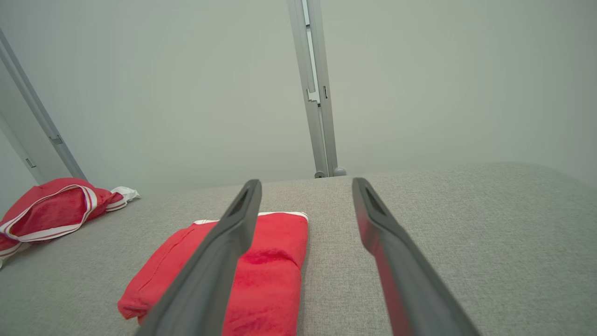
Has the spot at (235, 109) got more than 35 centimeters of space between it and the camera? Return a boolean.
True
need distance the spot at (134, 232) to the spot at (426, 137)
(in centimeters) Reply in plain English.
Estimated: 73.4 centimeters.
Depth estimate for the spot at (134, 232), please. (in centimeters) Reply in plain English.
Around 38.4 centimeters.
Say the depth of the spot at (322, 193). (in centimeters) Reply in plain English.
Its depth is about 39.7 centimeters.
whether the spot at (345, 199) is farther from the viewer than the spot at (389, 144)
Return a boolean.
False
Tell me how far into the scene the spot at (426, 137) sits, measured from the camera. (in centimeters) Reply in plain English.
That's 66.5 centimeters.
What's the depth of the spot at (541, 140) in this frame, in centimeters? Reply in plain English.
Looks like 61.2 centimeters.
